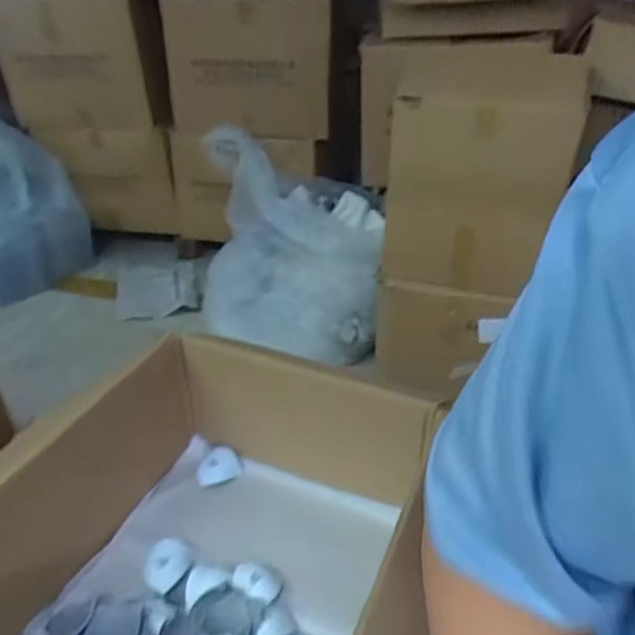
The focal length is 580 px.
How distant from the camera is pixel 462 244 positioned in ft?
4.066

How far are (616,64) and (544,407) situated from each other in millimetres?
1378

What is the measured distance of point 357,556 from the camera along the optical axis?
691 mm

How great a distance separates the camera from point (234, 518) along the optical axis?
29.42 inches

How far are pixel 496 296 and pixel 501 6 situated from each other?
717 millimetres

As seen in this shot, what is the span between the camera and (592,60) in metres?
1.268

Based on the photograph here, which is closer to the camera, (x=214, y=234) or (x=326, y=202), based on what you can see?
(x=326, y=202)

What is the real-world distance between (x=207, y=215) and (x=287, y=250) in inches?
22.41

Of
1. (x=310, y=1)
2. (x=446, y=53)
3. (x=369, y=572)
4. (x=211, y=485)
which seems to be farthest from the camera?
(x=310, y=1)

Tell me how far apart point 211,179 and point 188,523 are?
4.750ft

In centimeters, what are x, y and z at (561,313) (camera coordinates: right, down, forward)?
(9.0, -0.1, 21.5)

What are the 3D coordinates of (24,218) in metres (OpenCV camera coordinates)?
(-1.065, -0.360, 2.125)

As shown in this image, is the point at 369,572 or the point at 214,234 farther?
the point at 214,234

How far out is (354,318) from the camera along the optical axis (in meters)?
1.554

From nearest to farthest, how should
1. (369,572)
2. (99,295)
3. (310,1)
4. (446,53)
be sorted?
(369,572) → (446,53) → (310,1) → (99,295)

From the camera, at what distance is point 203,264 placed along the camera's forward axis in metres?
2.098

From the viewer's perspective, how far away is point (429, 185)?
3.992ft

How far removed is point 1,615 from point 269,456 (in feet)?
1.310

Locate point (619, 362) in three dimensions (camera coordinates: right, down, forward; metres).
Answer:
(0.099, 0.015, 0.191)

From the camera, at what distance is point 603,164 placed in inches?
8.00

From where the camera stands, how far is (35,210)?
2.134 meters

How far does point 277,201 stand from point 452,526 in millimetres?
1414

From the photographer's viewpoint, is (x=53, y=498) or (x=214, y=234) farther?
(x=214, y=234)
